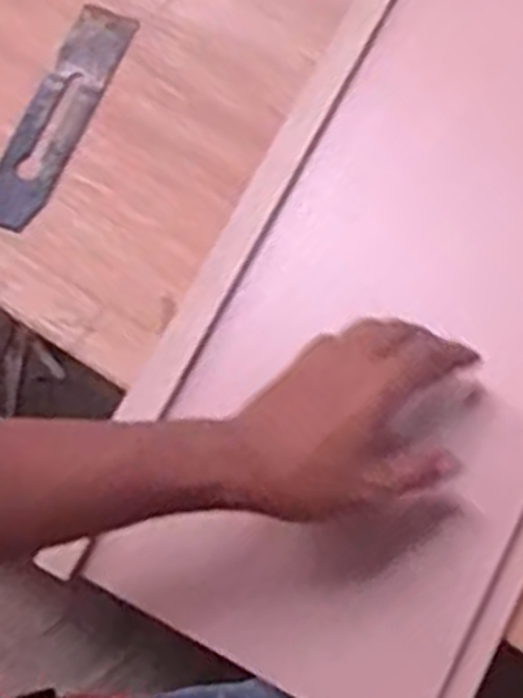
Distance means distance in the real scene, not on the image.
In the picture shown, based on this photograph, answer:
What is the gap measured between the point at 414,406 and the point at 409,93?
221 mm

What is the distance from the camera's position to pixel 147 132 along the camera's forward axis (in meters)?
0.744

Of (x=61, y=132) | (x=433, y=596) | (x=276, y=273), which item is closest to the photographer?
(x=433, y=596)

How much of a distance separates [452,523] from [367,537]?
0.052 metres

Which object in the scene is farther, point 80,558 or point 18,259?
point 18,259

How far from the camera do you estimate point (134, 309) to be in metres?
0.704

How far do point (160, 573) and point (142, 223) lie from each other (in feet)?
0.806

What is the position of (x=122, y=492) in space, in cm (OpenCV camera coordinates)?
(-6.7, 7.0, 51.6)

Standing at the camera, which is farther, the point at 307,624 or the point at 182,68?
the point at 182,68

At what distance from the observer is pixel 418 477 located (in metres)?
0.568

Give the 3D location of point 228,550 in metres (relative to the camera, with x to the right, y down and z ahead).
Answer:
(-0.019, 0.120, 0.628)

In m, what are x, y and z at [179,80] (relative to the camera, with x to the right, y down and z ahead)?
(-0.060, -0.198, 0.751)

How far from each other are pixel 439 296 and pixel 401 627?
0.680 feet

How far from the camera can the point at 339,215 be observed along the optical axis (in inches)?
26.63

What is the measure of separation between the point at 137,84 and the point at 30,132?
0.273 ft

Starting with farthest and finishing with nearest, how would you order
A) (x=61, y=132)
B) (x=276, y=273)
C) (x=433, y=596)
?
(x=61, y=132) > (x=276, y=273) > (x=433, y=596)

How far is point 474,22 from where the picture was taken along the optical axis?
2.285 ft

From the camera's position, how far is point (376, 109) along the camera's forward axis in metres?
0.688

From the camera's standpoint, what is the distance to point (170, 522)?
633 mm

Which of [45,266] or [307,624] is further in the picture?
[45,266]

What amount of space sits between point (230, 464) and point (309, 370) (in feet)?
0.272

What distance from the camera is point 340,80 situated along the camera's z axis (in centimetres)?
68.9

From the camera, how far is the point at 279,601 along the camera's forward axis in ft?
2.028
